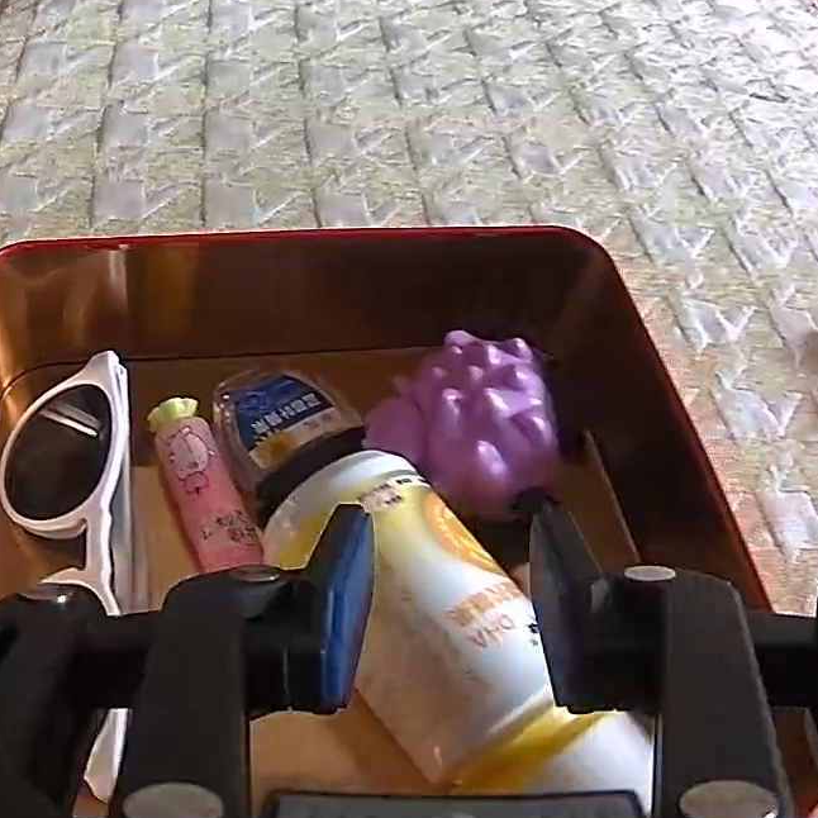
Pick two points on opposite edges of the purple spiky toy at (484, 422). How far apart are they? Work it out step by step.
Real size ≈ 4.8 cm
Edge pixels: (412, 370), (558, 476)
Apparent size = √((558 - 412)² + (476 - 370)²) = 180 px
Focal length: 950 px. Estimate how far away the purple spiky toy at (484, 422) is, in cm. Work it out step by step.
Depth = focal length · real size / apparent size = 950 · 4.8 / 180 = 25.3 cm
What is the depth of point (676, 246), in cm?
38.8
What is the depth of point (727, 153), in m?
0.45
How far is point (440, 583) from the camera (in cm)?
20.4
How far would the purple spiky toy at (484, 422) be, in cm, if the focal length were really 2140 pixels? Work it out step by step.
Depth = focal length · real size / apparent size = 2140 · 4.8 / 180 = 57.1 cm
